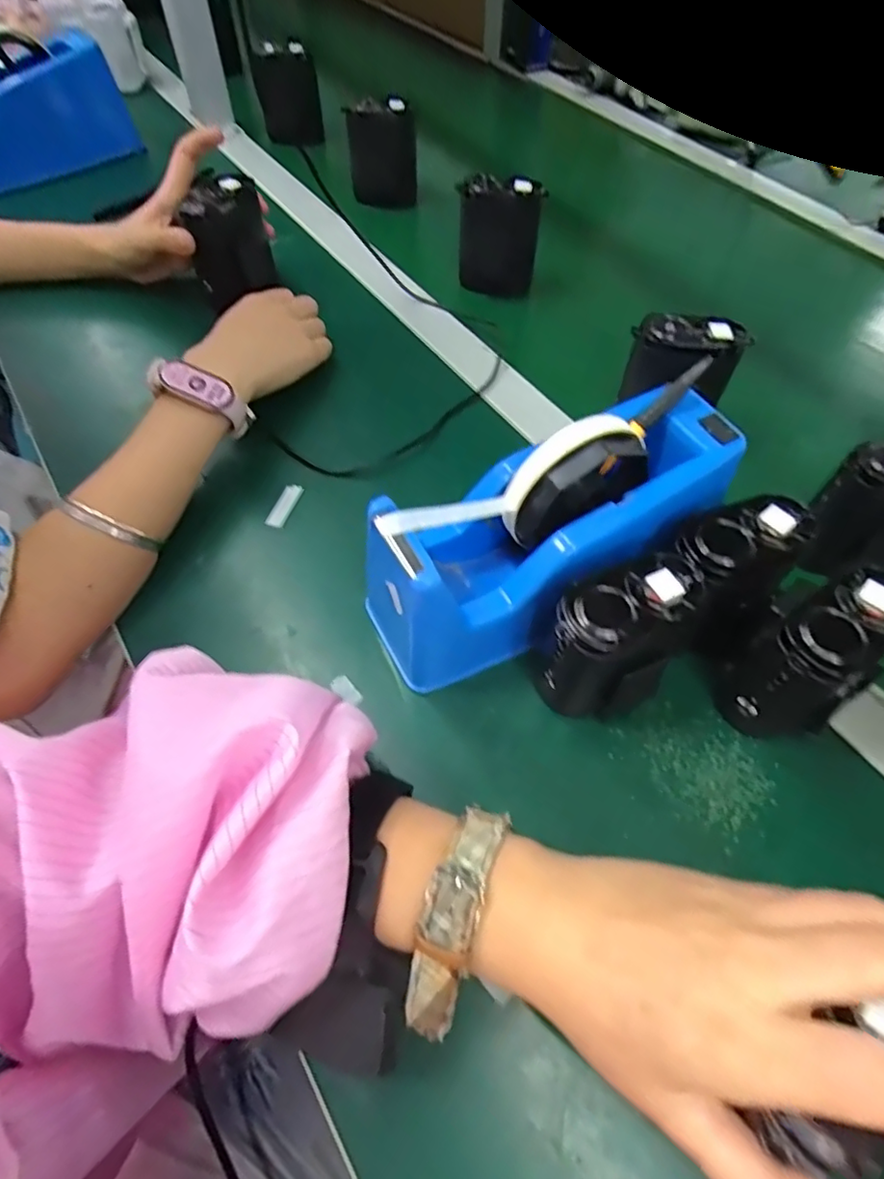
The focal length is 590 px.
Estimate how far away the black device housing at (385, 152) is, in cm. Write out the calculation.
Opposite edges: (377, 100), (389, 209)
Physical size ≈ 11.3 cm
Apparent size = √((389 − 377)² + (209 − 100)²) = 110 px
Distance = focal length × physical size ÷ apparent size = 590 × 11.3 ÷ 110 = 60.6 cm
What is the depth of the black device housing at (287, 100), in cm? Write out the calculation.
Opposite edges: (288, 40), (307, 146)
Physical size ≈ 12.9 cm
Apparent size = √((307 − 288)² + (146 − 40)²) = 108 px
Distance = focal length × physical size ÷ apparent size = 590 × 12.9 ÷ 108 = 70.5 cm
